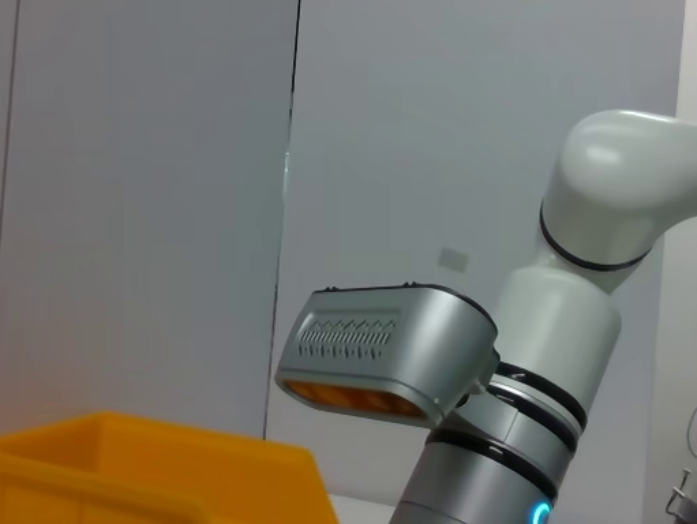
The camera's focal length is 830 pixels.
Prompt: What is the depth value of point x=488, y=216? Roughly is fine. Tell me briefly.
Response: I'd estimate 868 millimeters.

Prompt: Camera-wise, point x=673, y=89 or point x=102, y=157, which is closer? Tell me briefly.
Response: I'd say point x=102, y=157.

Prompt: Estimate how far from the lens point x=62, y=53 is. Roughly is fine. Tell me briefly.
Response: That's 584 millimeters.

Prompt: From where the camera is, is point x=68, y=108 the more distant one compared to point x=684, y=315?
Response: No.

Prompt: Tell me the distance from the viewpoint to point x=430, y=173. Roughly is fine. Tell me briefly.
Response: Maybe 889 millimeters.

